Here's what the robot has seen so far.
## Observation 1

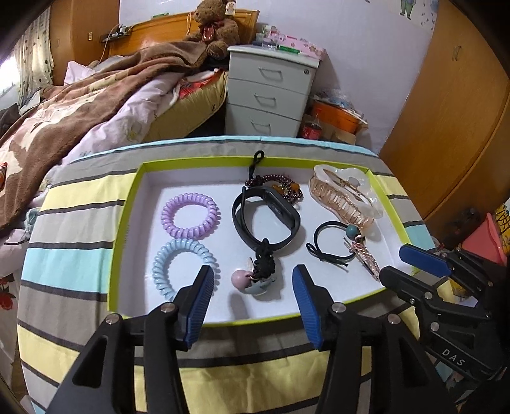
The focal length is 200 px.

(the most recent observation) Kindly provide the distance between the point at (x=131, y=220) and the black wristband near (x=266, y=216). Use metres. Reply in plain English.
Just about 0.13 m.
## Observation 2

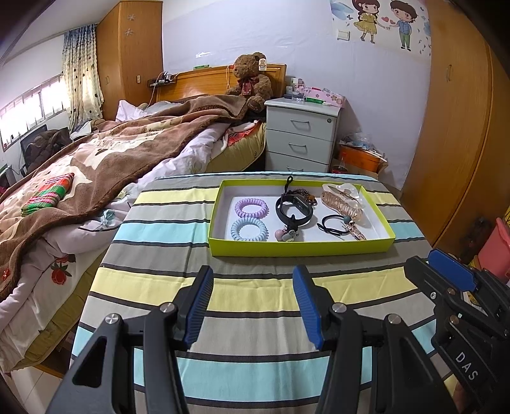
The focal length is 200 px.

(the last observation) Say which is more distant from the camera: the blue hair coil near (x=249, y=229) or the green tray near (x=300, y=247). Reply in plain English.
The blue hair coil is farther.
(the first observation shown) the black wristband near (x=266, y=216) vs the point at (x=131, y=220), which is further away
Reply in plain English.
That's the black wristband near (x=266, y=216).
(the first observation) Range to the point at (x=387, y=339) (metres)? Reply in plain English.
The camera is 0.05 m from the point at (x=387, y=339).
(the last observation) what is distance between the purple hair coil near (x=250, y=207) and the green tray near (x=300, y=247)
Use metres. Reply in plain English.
Straight line: 0.13 m.
